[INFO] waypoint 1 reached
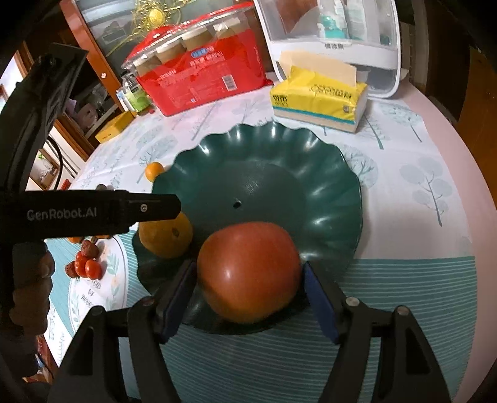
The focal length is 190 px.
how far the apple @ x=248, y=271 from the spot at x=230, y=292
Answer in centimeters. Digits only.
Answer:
1.2
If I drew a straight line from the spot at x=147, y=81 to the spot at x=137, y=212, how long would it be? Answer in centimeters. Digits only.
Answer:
41.4
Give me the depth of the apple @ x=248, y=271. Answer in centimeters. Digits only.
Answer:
7.8
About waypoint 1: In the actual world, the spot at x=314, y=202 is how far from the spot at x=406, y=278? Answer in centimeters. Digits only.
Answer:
11.3
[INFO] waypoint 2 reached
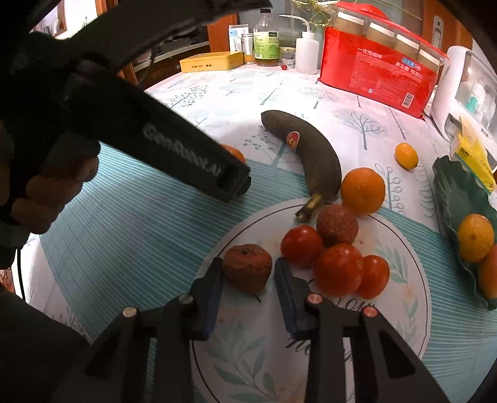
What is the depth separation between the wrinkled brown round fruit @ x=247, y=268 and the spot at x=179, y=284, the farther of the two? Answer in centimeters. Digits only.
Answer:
2.1
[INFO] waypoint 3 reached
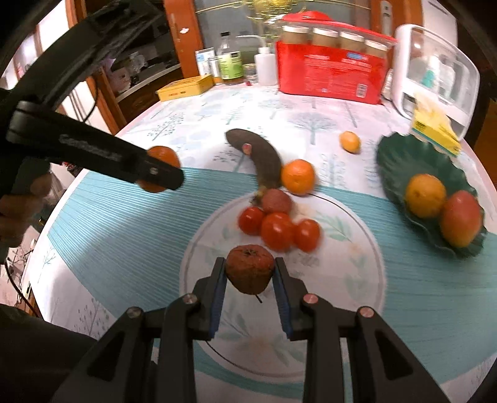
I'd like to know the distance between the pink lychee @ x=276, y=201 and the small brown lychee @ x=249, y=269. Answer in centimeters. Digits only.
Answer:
9.3
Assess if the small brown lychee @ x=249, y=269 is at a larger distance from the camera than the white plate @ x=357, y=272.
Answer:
No
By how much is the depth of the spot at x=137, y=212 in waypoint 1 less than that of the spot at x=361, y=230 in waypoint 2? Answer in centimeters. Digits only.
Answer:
4.2
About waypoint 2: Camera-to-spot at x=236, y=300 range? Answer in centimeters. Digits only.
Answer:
11.7
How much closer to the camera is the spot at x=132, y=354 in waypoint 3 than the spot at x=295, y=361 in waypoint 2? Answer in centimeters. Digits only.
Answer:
5.2
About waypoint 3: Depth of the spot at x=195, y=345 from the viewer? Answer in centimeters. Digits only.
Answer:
13.3
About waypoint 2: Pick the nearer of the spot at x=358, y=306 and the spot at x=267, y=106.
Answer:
spot at x=358, y=306
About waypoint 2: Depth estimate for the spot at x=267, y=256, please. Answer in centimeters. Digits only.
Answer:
10.9
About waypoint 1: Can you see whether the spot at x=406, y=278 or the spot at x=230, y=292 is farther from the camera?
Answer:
spot at x=406, y=278
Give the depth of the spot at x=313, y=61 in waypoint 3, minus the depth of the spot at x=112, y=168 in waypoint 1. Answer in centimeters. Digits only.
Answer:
-6.6
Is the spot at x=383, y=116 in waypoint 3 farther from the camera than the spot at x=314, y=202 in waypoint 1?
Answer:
Yes
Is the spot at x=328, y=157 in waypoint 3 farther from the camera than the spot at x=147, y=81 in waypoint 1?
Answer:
No
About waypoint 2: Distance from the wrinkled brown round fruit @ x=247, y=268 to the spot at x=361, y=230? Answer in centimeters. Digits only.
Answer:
10.5
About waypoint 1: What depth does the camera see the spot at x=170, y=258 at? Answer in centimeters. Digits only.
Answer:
17.2
